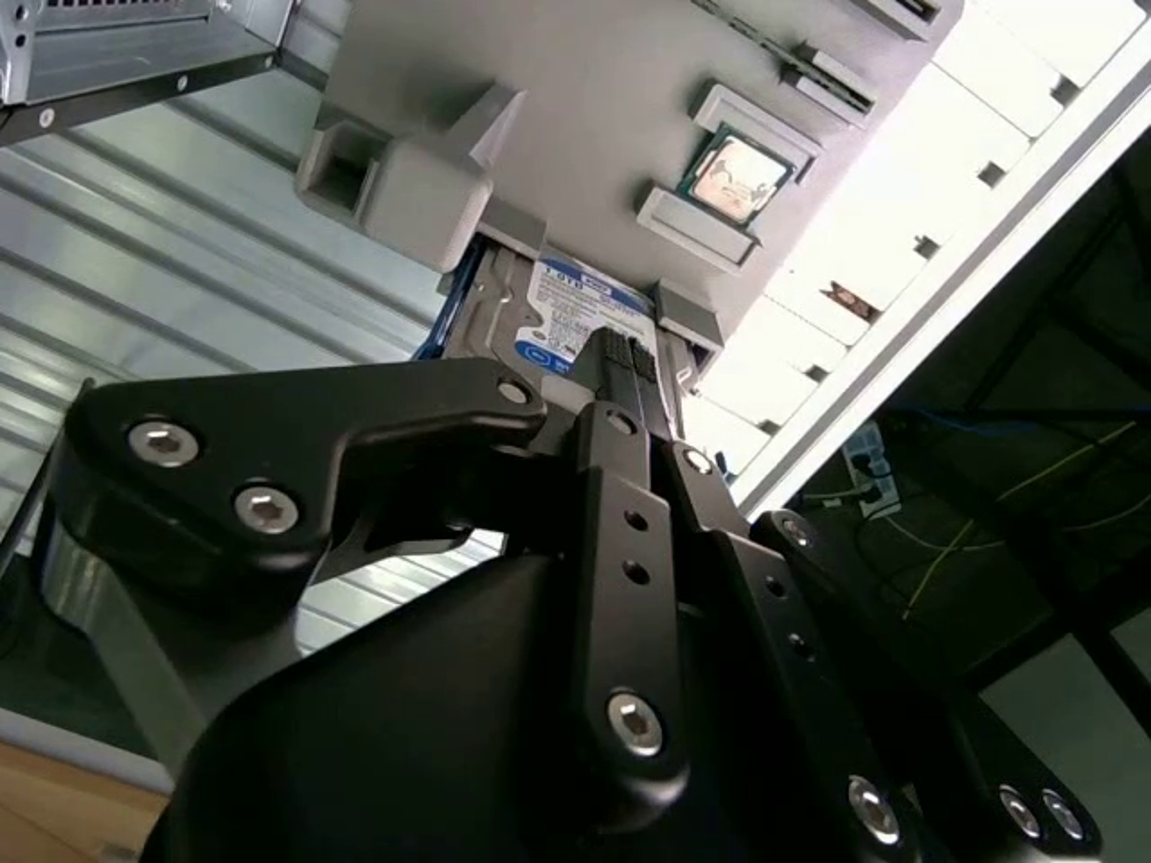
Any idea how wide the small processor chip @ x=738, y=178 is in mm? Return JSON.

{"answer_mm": 35}

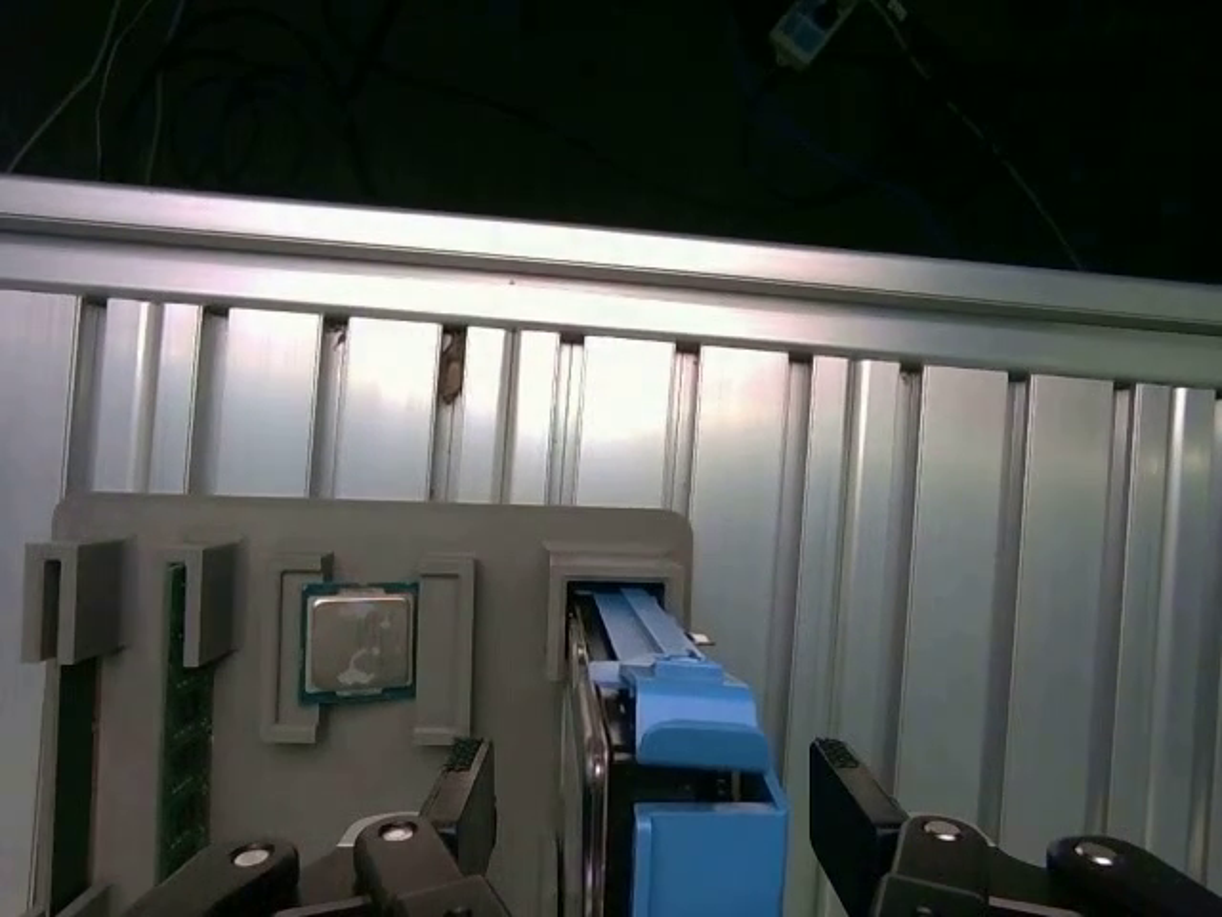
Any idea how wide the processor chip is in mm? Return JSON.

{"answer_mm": 33}

